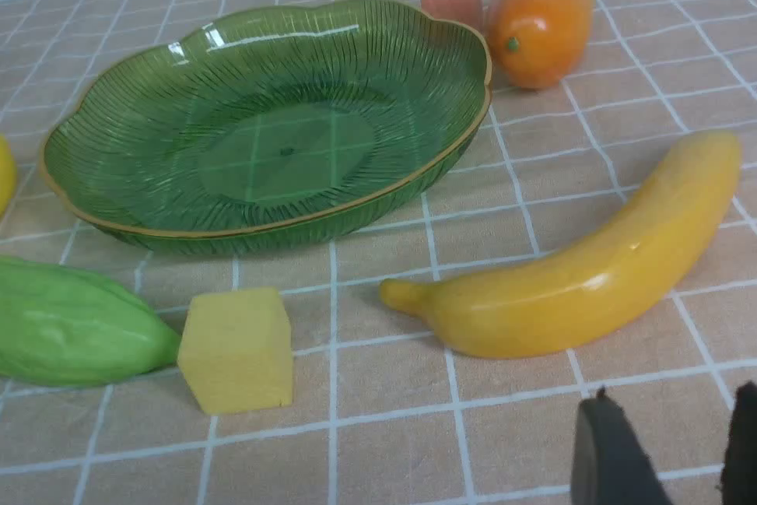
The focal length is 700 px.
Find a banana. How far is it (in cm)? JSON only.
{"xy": [587, 282], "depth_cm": 26.3}
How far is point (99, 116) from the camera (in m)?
0.43
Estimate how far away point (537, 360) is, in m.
0.28
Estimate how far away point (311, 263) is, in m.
0.34
